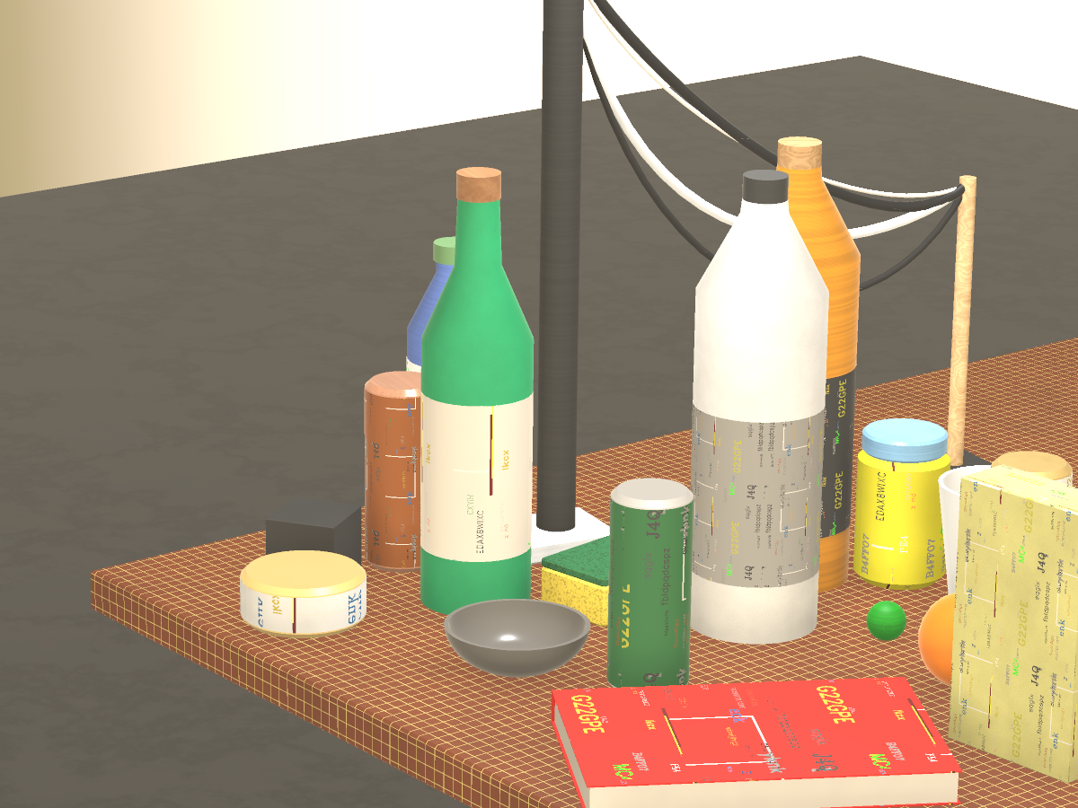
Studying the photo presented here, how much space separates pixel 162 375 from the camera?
6264 mm

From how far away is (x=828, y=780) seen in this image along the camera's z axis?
88.28 inches

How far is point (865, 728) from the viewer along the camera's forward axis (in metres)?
2.31

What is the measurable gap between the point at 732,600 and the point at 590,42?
1.313 ft

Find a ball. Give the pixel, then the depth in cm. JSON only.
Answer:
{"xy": [886, 620], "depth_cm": 250.3}

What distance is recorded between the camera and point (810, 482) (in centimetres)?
249.3

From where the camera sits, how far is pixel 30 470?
5777 mm

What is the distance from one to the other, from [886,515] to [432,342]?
1.124 feet

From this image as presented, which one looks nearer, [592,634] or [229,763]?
[592,634]

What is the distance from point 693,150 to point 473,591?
17.592 ft

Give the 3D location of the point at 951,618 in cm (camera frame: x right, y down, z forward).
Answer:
(26.4, 13.7, 241.0)

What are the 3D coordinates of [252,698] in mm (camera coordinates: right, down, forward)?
(-372, 383, 4895)

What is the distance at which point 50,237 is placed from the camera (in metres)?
7.11

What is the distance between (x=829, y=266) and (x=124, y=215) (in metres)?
4.86

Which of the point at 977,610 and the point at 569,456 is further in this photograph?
the point at 569,456

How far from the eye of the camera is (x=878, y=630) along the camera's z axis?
8.224 feet

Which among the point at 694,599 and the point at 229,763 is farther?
the point at 229,763

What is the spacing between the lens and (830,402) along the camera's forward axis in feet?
8.42
